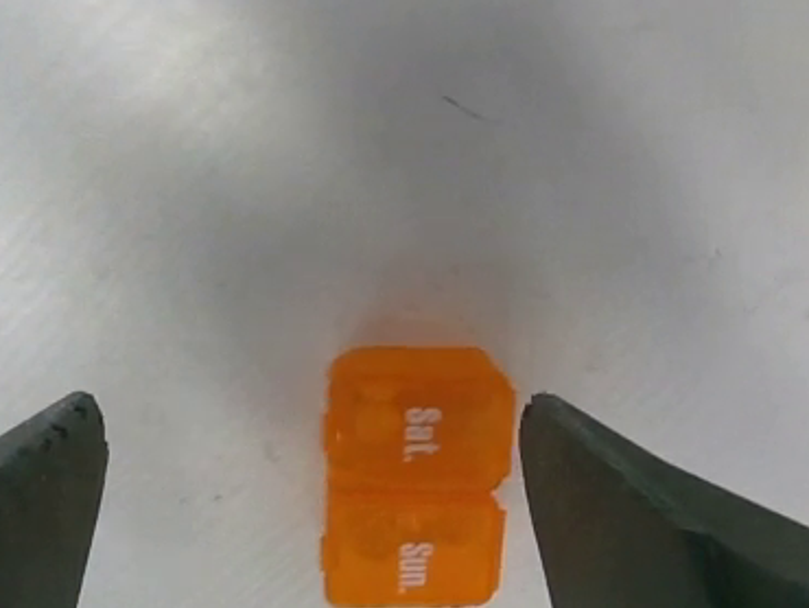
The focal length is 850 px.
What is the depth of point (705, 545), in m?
0.083
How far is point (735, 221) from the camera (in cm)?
19.1
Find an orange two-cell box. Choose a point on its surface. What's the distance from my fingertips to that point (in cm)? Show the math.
Where the fingertips would meet: pixel (314, 413), depth: about 14.9 cm
Orange two-cell box: pixel (418, 425), depth: about 17.7 cm
Ahead = object depth - fingertip depth = 17.7 - 14.9 = 2.8 cm
Right of the fingertips: about 2.1 cm
Down from the fingertips: about 0.6 cm
Total distance = sqrt(ahead^2 + right^2 + down^2) = sqrt(2.8^2 + 2.1^2 + 0.6^2) = 3.6 cm
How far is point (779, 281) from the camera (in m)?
0.195
